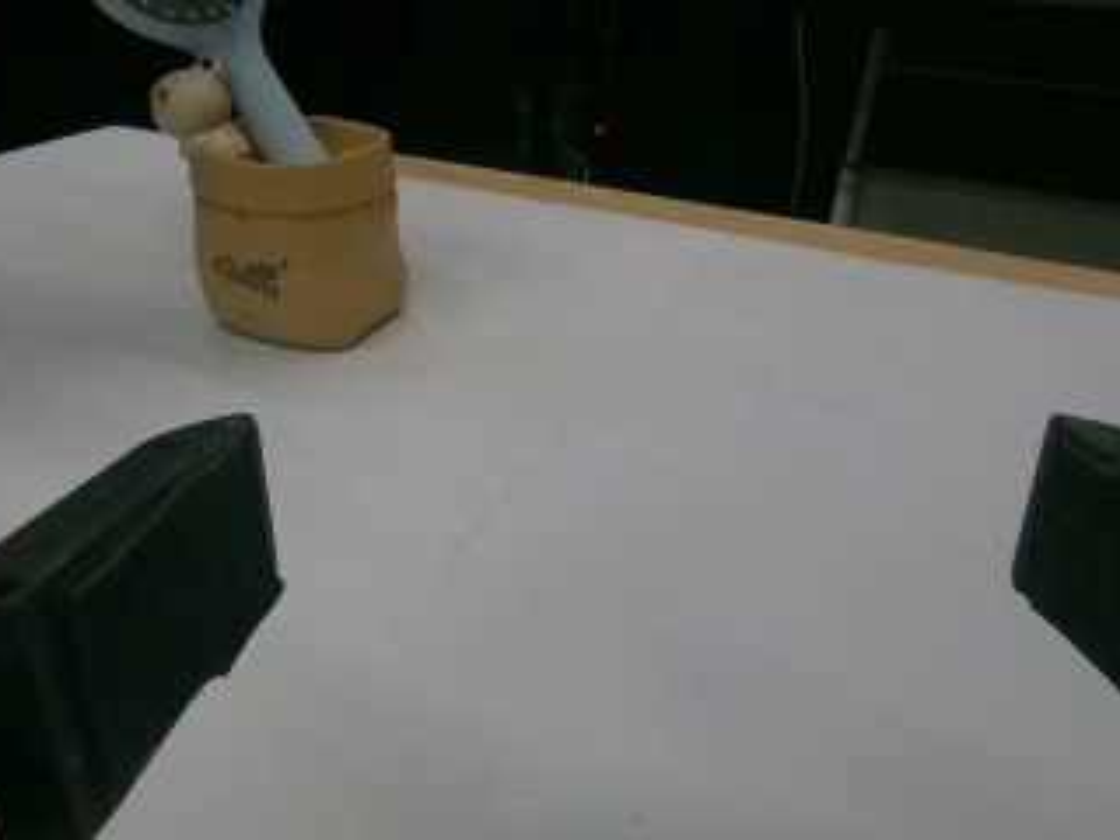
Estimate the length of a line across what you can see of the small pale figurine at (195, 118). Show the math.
Physical size ≈ 2.3 cm
Edges: (165, 129), (227, 107)
Size in the image = √((227 - 165)² + (129 - 107)²) = 66 px
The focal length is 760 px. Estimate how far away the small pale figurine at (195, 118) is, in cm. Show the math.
Depth = focal length × physical size / size in the image = 760 × 2.3 / 66 = 26.5 cm
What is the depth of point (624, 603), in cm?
20.1
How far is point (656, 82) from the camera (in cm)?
175.6
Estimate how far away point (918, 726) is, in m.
0.172
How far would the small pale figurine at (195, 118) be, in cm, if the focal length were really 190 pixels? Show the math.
Depth = focal length × physical size / size in the image = 190 × 2.3 / 66 = 6.6 cm
